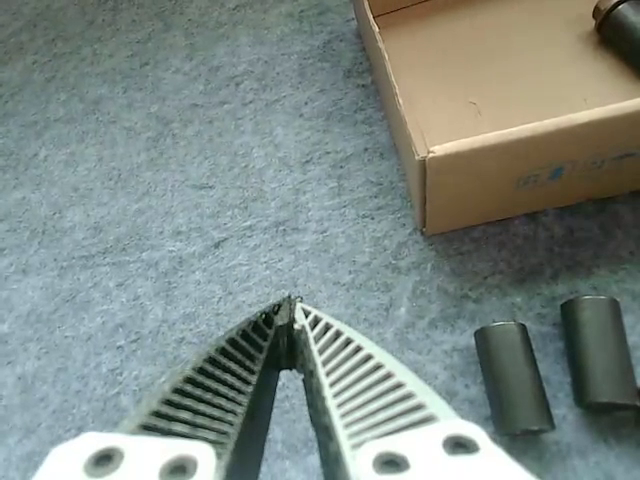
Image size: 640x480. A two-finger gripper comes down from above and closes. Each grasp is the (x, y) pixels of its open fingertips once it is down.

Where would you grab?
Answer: [[479, 313], [546, 463]]

